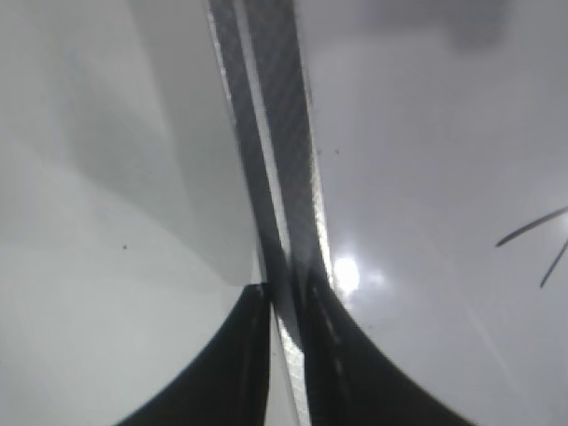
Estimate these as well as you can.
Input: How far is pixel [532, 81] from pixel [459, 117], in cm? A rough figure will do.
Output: Approx. 2 cm.
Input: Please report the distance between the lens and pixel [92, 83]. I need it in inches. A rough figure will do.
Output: Approx. 4 in.
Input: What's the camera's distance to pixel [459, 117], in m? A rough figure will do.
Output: Approx. 0.12 m.
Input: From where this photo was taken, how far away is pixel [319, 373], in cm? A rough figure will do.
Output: Approx. 9 cm.
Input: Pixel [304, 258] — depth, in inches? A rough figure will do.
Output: Approx. 5 in.
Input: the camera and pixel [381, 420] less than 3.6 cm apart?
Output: Nope.
